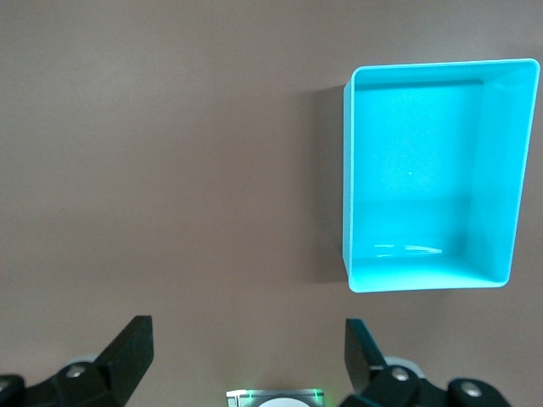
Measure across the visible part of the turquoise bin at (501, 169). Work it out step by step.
Real size ≈ 32.0 cm
Edges: (441, 64), (441, 288)
Size in pixels = 288 - 64 = 224 px
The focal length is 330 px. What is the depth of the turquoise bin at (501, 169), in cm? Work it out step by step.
Distance = focal length * real size / size in pixels = 330 * 32.0 / 224 = 47.1 cm
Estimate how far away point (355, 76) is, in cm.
45.6
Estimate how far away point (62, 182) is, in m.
0.561
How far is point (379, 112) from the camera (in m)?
0.527
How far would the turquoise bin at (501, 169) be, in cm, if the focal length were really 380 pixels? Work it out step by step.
Distance = focal length * real size / size in pixels = 380 * 32.0 / 224 = 54.3 cm
